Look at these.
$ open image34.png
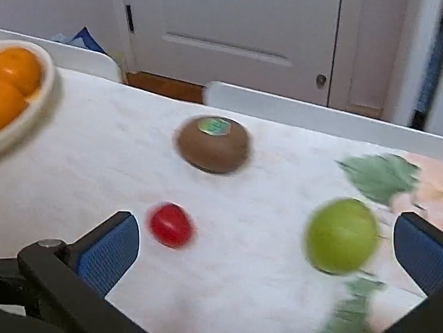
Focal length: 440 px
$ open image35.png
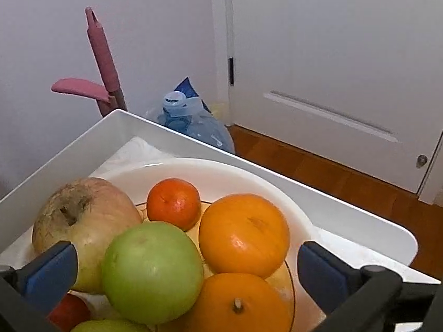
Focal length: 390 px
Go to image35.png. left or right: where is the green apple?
Left.
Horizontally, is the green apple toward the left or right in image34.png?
Right.
